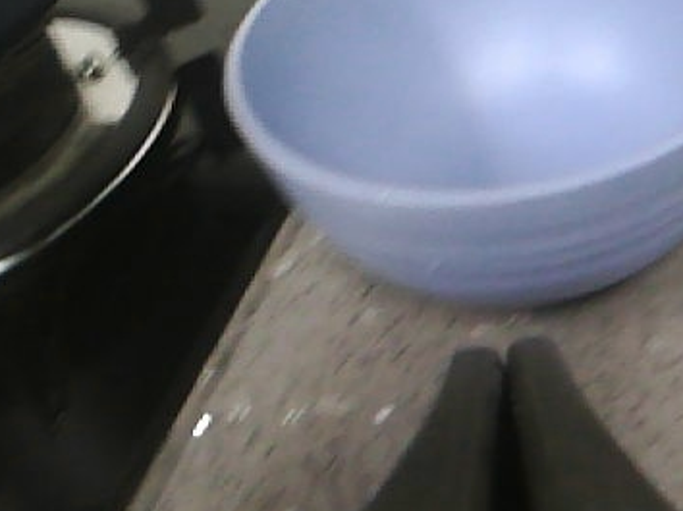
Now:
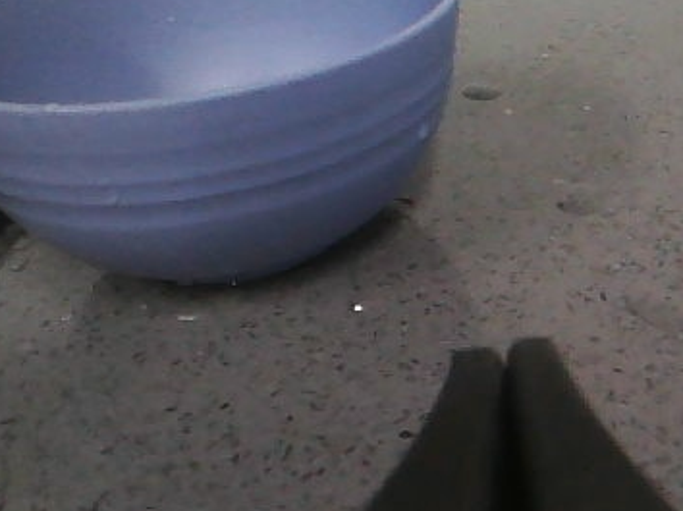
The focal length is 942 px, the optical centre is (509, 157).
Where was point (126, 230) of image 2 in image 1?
[438, 289]
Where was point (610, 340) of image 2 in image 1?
out of view
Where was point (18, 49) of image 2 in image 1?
[312, 37]
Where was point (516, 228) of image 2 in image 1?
out of view
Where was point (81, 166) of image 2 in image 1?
[401, 244]
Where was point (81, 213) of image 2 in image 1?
[396, 270]
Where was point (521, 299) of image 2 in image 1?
out of view
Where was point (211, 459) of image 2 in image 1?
out of view
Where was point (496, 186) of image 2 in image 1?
out of view
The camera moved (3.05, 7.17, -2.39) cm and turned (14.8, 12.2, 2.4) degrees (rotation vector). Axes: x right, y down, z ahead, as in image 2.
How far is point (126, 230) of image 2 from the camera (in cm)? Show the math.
Same point in image 1: (438, 289)
Lens distortion: small
Without the rotation = (438, 289) rotated by (-14.8, -12.2, -2.4) degrees = (227, 573)
Parallax in y = 573 − 230 = 343 px
Pixels from centre = 573 − 157 = 416 px
Depth = (focal length × move down − pixels from centre × move ahead) / parallax = (942 × 7.17 − 416 × (-2.39)) / 343 = (6754.14 − (-994.24)) / 343 = 7748.38 / 343 = 22.6 cm
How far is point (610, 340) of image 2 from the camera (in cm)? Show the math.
Same point in image 1: out of view, so can't triangulate
Depth ≈ 23.9 cm
